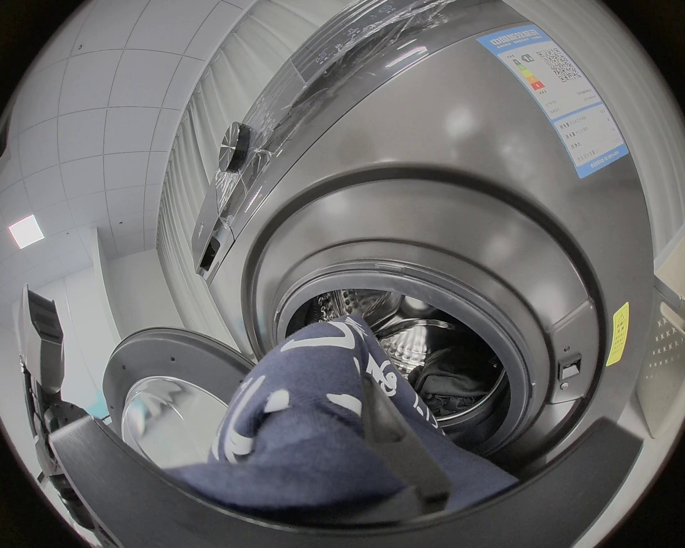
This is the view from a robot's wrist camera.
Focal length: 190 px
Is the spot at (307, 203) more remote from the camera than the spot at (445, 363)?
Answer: no
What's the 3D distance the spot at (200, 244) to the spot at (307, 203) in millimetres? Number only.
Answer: 264
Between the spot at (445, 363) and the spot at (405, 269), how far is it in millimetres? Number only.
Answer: 294
